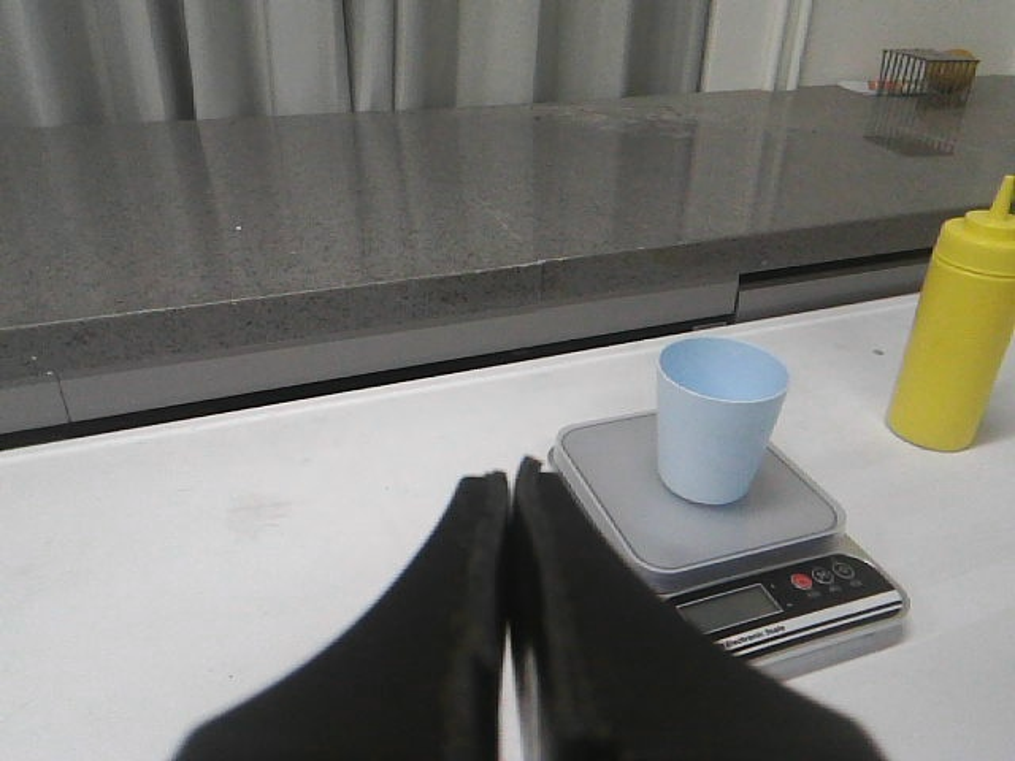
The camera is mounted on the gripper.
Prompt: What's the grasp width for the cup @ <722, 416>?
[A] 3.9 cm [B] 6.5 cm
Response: B

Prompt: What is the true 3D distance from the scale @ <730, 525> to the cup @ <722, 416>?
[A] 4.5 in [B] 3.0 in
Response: B

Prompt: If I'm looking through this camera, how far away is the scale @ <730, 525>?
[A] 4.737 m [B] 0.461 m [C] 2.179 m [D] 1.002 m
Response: B

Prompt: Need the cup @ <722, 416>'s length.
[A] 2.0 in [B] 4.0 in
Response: B

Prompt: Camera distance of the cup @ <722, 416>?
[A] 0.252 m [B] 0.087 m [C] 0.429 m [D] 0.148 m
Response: C

